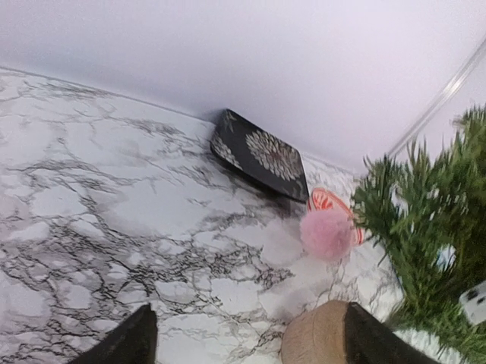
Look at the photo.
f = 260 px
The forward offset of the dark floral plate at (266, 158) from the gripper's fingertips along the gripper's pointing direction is 15.9 inches.
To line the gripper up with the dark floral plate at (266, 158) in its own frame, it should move 1.3 inches right and 2.6 inches down.
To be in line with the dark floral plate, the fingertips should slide 1.3 inches right.
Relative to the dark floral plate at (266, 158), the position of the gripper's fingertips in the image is lower.
